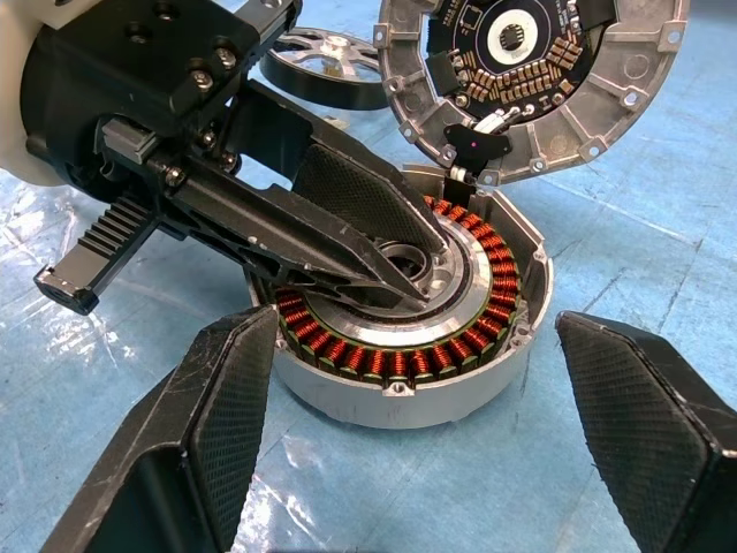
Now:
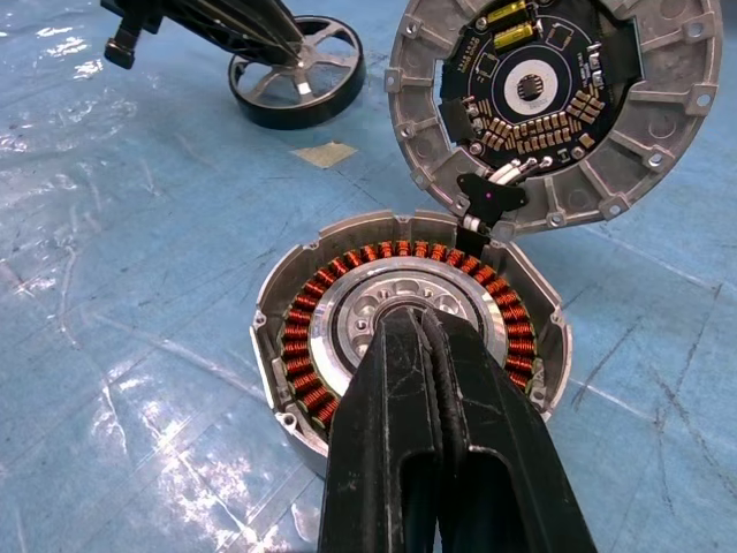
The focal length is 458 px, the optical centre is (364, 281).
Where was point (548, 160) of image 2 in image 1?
[530, 108]
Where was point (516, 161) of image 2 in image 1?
[500, 111]
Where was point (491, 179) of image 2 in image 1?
[476, 128]
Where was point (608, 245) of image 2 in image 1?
[593, 206]
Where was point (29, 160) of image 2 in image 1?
hidden
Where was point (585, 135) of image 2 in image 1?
[565, 81]
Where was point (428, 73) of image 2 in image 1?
[415, 27]
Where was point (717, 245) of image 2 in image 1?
[699, 205]
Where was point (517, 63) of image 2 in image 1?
[499, 14]
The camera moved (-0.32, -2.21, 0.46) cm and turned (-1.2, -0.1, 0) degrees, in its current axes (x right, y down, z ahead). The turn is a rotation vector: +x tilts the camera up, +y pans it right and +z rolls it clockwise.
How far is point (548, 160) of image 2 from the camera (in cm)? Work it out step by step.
Same point in image 1: (530, 108)
Lens distortion: small
With the camera's turn undone = (530, 108) rotated by (1.2, 0.1, 0) degrees = (532, 97)
Shift in y = 97 - 160 = -63 px
Pixels from centre = 97 - 281 = -184 px
Depth = (focal length * move down - pixels from centre * move ahead) / shift = (458 * (-2.21) - (-184) * 0.46) / (-63) = (-1012.18 - (-84.64)) / (-63) = -927.54 / (-63) = 14.7 cm
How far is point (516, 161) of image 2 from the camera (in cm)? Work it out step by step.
Same point in image 1: (500, 111)
Lens distortion: small
With the camera's turn undone = (500, 111) rotated by (1.2, 0.1, 0) degrees = (502, 100)
Shift in y = 100 - 161 = -61 px
Pixels from centre = 100 - 281 = -181 px
Depth = (focal length * move down - pixels from centre * move ahead) / shift = (458 * (-2.21) - (-181) * 0.46) / (-61) = (-1012.18 - (-83.26)) / (-61) = -928.92 / (-61) = 15.2 cm
